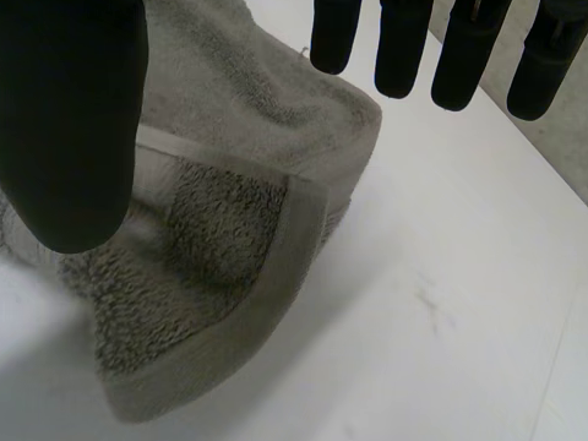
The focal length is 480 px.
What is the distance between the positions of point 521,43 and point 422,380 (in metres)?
0.467

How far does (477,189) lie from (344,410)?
291mm

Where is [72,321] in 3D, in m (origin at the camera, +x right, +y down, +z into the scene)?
(-0.086, 0.040, 0.194)

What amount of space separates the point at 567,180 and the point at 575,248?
0.132 meters

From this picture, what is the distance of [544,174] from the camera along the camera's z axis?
57.6 cm

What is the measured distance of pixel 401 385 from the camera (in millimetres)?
273

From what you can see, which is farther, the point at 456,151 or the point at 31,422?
the point at 456,151

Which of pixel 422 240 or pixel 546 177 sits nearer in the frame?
pixel 422 240

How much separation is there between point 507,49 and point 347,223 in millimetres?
401

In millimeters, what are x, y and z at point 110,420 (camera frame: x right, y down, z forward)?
(-68, 75, 184)

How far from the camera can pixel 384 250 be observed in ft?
1.092

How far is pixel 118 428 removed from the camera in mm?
185

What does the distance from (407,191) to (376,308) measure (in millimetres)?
129

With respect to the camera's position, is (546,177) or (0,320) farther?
(546,177)

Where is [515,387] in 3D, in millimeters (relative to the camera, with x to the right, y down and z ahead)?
(152, 115, 322)

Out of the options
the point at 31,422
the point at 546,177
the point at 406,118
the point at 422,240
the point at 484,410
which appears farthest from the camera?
the point at 546,177

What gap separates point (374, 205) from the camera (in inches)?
14.15

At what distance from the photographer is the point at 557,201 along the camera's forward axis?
552mm

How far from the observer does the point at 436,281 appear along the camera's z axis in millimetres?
341

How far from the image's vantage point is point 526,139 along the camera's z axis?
1.991 feet

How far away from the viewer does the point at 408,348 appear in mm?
292

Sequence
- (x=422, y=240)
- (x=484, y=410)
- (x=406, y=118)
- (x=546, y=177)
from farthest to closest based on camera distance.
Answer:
(x=546, y=177) > (x=406, y=118) > (x=422, y=240) > (x=484, y=410)

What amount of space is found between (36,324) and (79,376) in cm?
2.6
